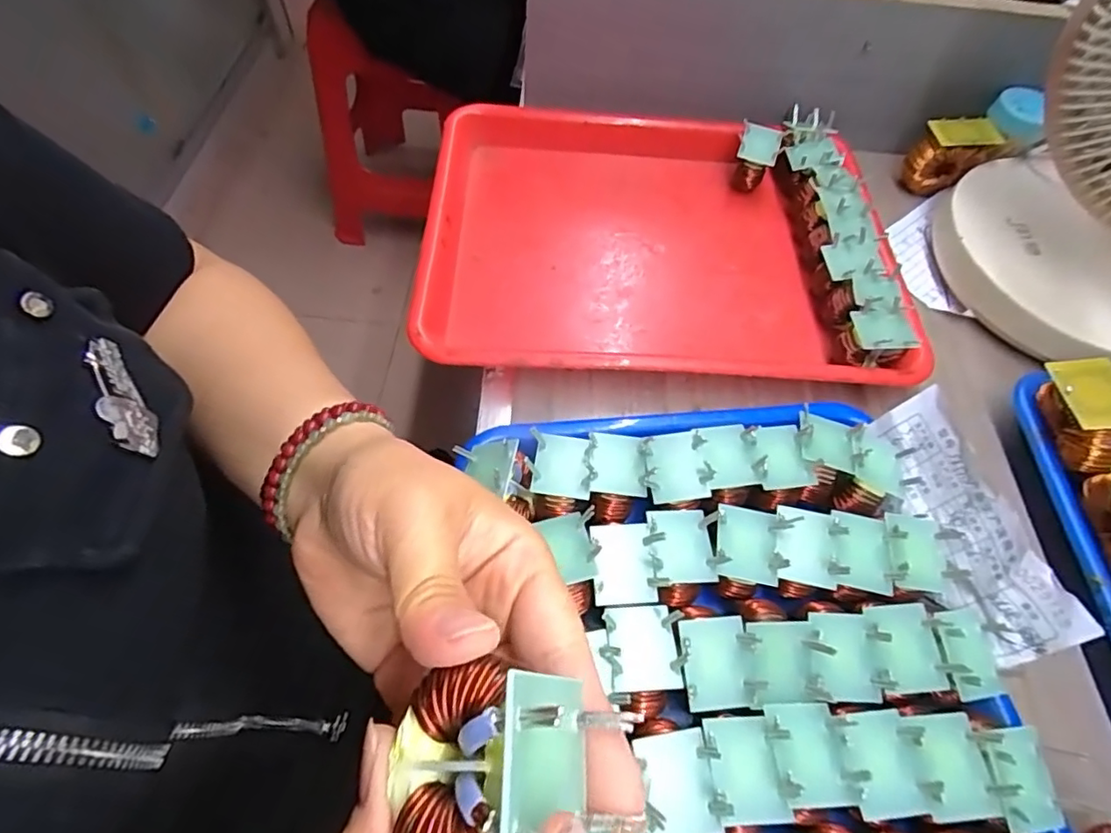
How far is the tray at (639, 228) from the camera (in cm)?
42.2
